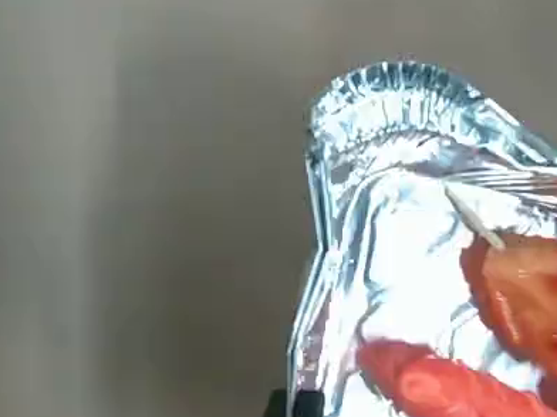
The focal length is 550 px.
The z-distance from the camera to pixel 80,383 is 21 centimeters.
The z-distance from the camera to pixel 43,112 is 20 centimeters.
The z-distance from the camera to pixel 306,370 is 15 centimeters.
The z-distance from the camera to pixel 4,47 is 20 centimeters.
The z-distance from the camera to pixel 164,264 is 21 centimeters.
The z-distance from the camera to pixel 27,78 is 20 centimeters.
